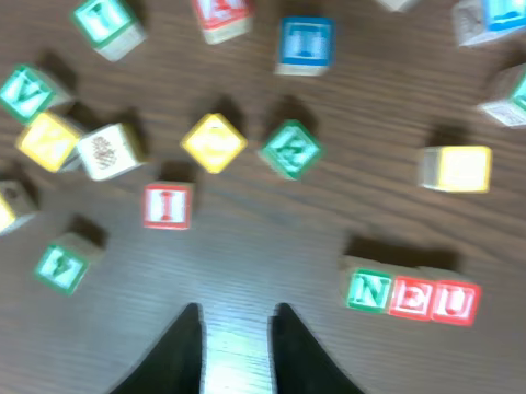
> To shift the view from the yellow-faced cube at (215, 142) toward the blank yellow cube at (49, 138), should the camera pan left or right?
left
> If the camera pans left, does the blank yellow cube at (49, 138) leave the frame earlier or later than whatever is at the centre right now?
later
